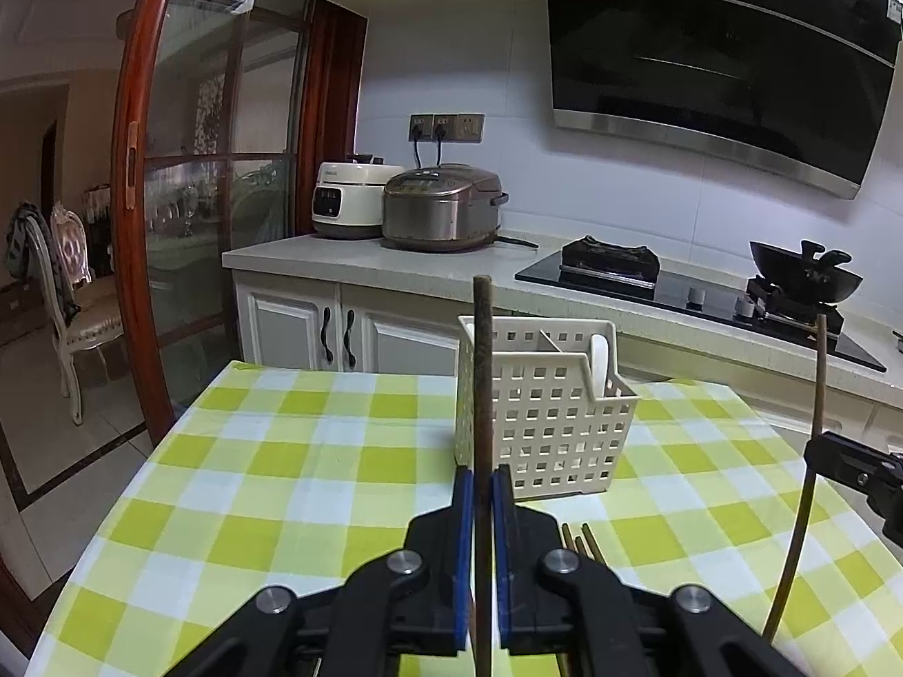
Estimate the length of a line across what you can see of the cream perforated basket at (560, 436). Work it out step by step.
Real size ~ 16.3 cm
Opposite edges: (565, 319), (565, 494)
Size in pixels = 494 - 319 = 175 px
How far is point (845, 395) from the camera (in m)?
0.57
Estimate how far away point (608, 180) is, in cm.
111.8
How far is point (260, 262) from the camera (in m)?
0.91
